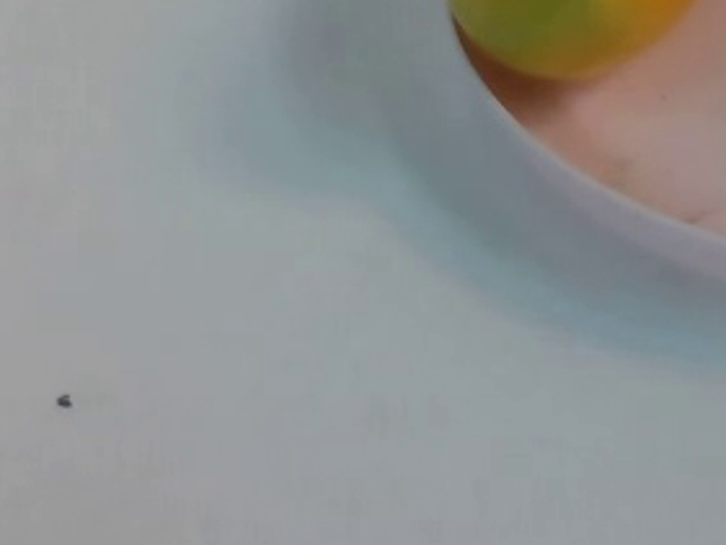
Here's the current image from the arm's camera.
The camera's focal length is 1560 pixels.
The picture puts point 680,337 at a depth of 275 millimeters.
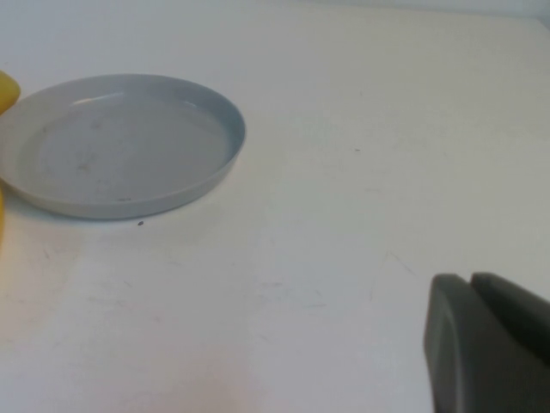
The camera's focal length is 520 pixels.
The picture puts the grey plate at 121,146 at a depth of 413 millimeters.
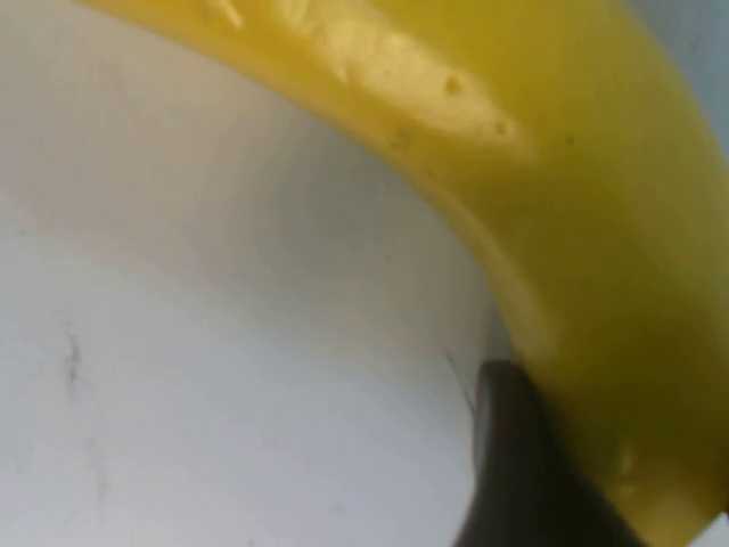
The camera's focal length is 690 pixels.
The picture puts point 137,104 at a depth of 113 millimeters.
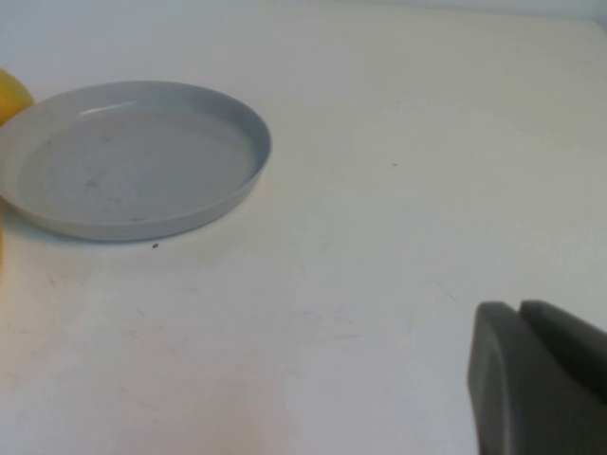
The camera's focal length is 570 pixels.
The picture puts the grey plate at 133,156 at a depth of 417 millimeters.
